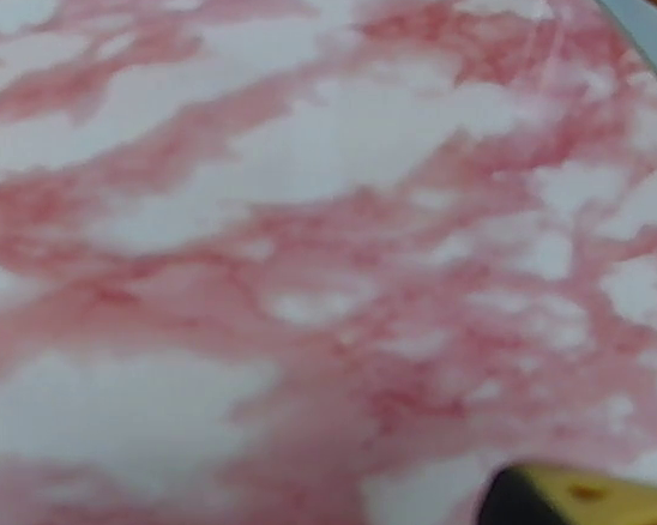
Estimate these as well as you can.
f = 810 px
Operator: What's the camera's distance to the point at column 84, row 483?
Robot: Around 0.199 meters.
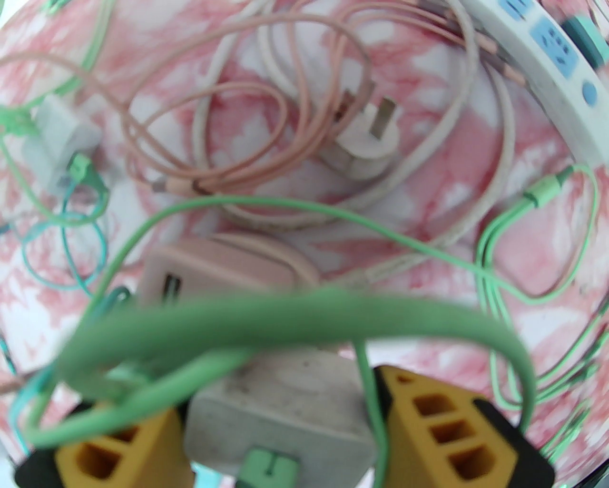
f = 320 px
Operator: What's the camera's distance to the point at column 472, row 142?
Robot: Around 0.137 meters.
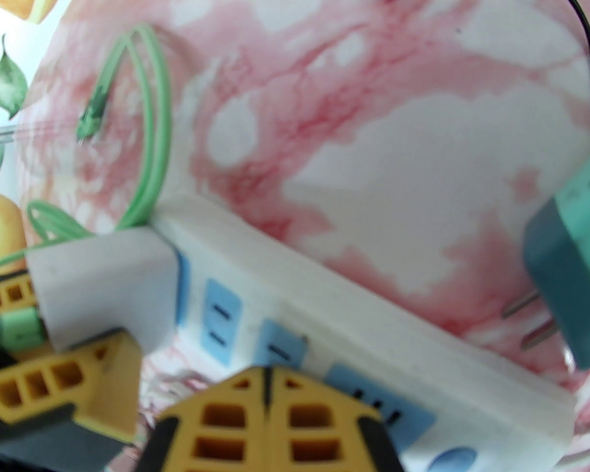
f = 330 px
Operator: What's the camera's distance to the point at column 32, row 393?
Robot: Around 0.061 meters.
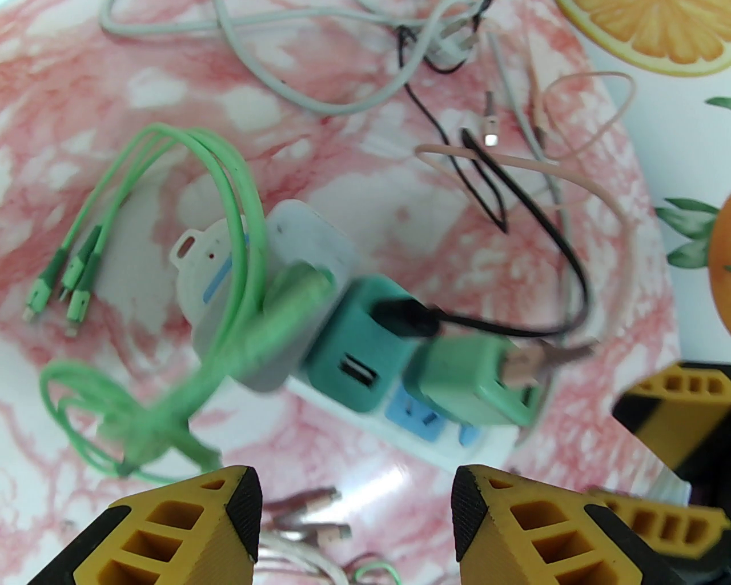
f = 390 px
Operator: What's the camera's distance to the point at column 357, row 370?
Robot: Around 0.110 meters.
